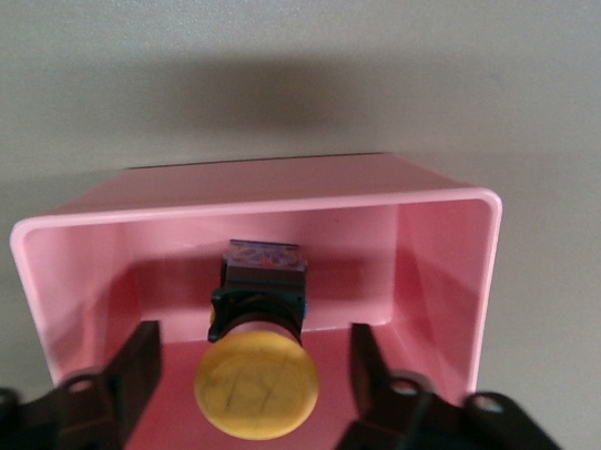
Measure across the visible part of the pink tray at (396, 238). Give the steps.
Real span: about 14.1 cm
Opposite edges: (34, 317), (487, 293)
Apparent span = sqrt((487 - 34)^2 + (317 - 293)^2) = 454 px
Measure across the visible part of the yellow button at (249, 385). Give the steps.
Real span: about 3.7 cm
Opposite edges: (195, 385), (317, 385)
Apparent span = 317 - 195 = 122 px
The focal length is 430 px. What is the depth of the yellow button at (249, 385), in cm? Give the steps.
Distance = focal length * real span / apparent span = 430 * 3.7 / 122 = 13.0 cm
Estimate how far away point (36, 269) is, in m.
0.124
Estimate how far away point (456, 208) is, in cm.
15.0
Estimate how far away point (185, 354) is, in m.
0.210
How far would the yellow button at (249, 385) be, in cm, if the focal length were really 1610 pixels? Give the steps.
Distance = focal length * real span / apparent span = 1610 * 3.7 / 122 = 48.8 cm
